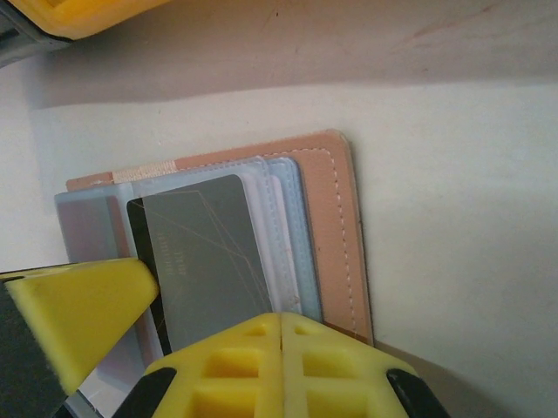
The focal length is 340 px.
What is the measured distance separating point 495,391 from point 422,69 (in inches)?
2.67

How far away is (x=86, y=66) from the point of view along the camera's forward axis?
15.8cm

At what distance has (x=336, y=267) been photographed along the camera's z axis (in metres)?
0.085

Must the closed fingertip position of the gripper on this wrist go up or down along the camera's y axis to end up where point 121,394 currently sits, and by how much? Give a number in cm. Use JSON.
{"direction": "down", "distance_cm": 7.8}

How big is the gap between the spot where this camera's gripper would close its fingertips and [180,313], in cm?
4.4

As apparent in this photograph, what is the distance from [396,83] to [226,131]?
54 mm

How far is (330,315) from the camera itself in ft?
0.289

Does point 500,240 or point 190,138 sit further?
point 190,138

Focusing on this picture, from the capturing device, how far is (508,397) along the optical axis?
69 millimetres

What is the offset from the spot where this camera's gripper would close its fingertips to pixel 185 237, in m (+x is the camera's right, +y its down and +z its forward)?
(-0.031, -0.024, 0.018)

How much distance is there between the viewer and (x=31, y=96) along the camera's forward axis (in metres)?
0.211

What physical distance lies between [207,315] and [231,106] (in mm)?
68

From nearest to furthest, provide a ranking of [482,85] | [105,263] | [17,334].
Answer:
[482,85]
[17,334]
[105,263]

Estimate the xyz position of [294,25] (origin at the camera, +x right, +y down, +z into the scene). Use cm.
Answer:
(0.4, -4.6, 8.5)

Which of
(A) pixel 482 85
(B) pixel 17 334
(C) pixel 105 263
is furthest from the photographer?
(C) pixel 105 263

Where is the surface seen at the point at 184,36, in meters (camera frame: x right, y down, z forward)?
(-0.030, -0.057, 0.112)

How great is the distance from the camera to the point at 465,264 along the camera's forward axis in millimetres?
70

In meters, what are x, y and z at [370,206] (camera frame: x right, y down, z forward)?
(0.022, -0.001, 0.081)

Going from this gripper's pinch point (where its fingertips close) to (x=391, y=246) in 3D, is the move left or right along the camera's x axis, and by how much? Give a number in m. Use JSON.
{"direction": "right", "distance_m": 0.025}

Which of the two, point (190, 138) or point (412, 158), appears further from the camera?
point (190, 138)

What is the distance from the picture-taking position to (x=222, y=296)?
10.8 cm

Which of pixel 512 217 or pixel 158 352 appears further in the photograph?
pixel 158 352

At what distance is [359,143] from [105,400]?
0.801 feet

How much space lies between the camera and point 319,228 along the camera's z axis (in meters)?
0.086

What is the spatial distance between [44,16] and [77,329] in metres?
0.087

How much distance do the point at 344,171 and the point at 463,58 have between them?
32 mm

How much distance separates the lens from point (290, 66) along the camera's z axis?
0.088 m
